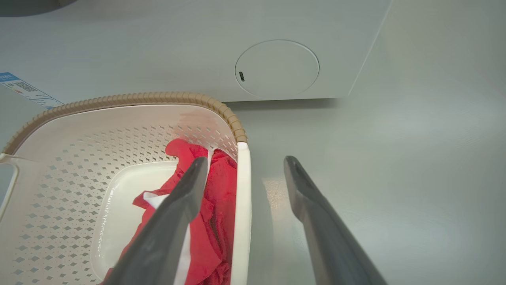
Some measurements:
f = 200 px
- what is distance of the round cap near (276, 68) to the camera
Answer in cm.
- 24.9 centimeters
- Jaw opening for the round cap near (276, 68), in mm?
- 109 millimeters
